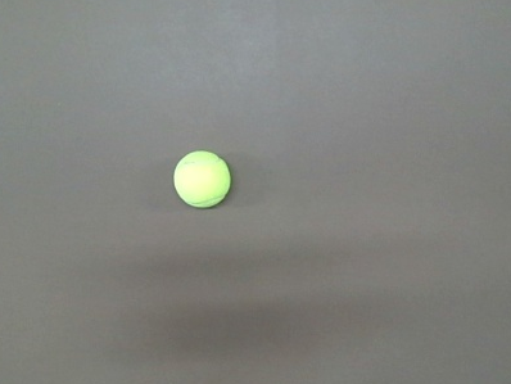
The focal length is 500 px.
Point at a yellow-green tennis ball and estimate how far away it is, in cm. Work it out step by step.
Pixel: (202, 172)
Endpoints: (173, 179), (230, 179)
Size in pixels = 230 - 173 = 57 px
True size ≈ 6.6 cm
Depth = focal length * true size / size in pixels = 500 * 6.6 / 57 = 57.9 cm
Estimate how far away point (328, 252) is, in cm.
62.9
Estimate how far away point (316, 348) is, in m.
0.655
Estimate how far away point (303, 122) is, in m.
0.598
